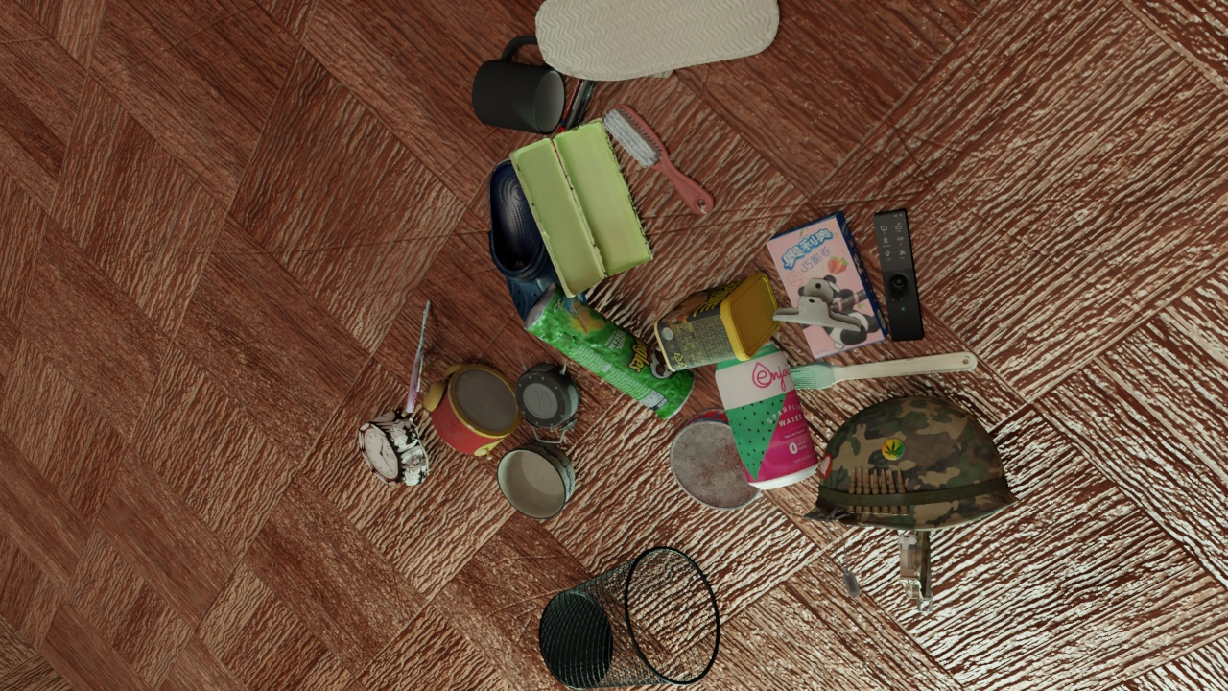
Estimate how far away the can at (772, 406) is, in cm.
106.0
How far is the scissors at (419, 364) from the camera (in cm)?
129.7
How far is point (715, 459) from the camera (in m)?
1.13
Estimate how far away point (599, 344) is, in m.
1.07
